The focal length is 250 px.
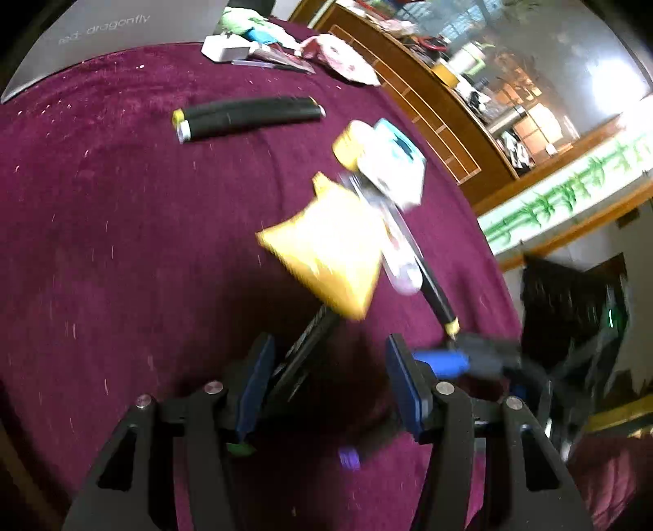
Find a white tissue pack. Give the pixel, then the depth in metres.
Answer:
(396, 164), 0.177 metres

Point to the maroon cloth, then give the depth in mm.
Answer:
(122, 245), 97 mm

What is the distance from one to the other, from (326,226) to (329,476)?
0.477ft

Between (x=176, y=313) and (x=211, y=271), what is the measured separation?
1.16 inches

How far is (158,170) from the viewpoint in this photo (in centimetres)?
11.9

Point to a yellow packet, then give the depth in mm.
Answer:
(327,249), 131 mm

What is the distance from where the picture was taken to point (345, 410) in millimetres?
134

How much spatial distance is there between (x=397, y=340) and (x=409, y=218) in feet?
0.57

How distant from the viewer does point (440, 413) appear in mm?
67

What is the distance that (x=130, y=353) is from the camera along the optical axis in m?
0.09

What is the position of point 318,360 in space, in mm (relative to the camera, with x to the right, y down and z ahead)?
(-5, 47, 136)

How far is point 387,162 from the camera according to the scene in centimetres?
17.2

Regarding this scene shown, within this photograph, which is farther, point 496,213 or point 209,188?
point 496,213

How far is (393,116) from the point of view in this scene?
1.113ft

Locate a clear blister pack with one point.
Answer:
[402, 252]

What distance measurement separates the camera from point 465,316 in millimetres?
246

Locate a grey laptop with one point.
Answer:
(102, 36)

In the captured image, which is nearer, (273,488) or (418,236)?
(273,488)

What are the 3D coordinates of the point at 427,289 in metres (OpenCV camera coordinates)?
(0.086, 0.011, 0.202)

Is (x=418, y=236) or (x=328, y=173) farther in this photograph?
(x=418, y=236)

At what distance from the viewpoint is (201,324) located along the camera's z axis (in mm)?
110

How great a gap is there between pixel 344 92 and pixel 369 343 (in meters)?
0.33
